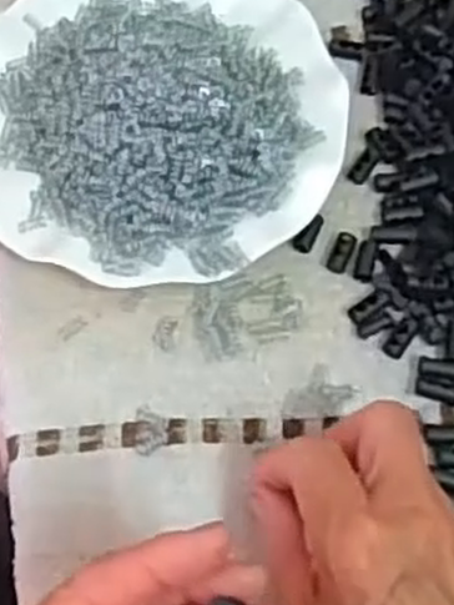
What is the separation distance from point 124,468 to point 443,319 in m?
0.155

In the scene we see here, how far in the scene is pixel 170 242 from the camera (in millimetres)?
438

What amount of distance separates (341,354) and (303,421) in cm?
3.5

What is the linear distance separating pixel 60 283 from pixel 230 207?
0.280ft

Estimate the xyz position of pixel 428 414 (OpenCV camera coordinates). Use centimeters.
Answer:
(8.5, 4.7, 44.4)

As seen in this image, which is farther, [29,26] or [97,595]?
[29,26]

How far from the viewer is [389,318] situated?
1.481 ft

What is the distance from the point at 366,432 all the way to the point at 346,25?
0.773 ft

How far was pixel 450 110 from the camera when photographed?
18.81 inches

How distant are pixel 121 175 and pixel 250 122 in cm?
6.4

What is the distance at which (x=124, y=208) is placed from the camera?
0.437 meters

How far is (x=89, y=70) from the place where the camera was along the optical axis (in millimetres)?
447

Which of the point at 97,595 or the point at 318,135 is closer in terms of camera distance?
the point at 97,595

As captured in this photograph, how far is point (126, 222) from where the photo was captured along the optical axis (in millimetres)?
437

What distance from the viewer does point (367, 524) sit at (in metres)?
0.342

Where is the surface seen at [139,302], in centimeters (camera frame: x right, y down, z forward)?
(-4.1, 0.0, 44.9)

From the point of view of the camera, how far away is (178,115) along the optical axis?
0.434m

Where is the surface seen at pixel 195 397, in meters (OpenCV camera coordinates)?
(-0.015, 0.041, 0.437)

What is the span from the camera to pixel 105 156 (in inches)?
17.28

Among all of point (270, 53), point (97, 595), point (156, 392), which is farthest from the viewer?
point (270, 53)

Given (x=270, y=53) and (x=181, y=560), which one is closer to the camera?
(x=181, y=560)

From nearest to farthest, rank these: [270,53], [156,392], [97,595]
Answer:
[97,595], [156,392], [270,53]

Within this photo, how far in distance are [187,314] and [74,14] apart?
0.169 m
